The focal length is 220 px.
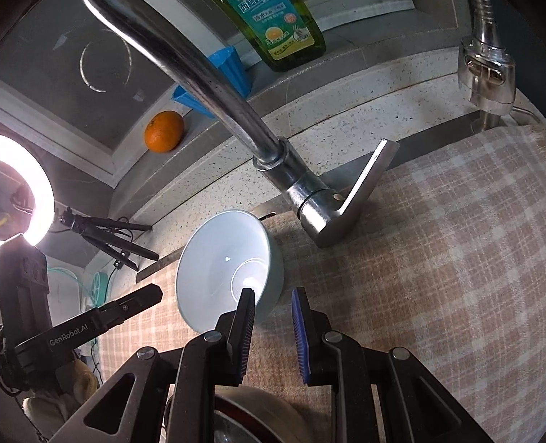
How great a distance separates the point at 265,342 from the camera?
18.9 centimetres

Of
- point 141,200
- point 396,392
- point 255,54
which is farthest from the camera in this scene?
point 141,200

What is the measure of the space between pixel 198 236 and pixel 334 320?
15.0cm

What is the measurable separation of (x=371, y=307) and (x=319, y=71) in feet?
0.934

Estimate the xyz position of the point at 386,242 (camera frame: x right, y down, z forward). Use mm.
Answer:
(96, 17, 171)

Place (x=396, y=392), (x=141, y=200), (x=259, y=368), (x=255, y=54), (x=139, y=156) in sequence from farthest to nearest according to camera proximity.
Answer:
(x=139, y=156), (x=141, y=200), (x=255, y=54), (x=259, y=368), (x=396, y=392)

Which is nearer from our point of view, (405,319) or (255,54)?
(405,319)

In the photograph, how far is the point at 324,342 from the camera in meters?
0.073

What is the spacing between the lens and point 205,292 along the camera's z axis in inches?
7.94

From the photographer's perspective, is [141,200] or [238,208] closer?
[238,208]

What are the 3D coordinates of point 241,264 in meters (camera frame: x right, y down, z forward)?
(-0.030, 0.040, 0.205)

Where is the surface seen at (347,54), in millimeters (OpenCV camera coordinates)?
(99, -226, 223)

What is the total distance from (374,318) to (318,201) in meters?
0.105

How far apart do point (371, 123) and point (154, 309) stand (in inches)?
16.49

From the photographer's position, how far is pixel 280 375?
16.8 cm

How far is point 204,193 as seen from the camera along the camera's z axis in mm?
381

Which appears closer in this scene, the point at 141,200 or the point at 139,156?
the point at 141,200

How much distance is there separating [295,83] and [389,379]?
316mm

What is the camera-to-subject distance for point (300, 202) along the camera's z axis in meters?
0.183

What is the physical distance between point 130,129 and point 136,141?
1.32 inches

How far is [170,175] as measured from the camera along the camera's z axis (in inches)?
14.10

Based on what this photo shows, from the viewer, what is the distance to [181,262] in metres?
0.208

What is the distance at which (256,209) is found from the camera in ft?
0.980
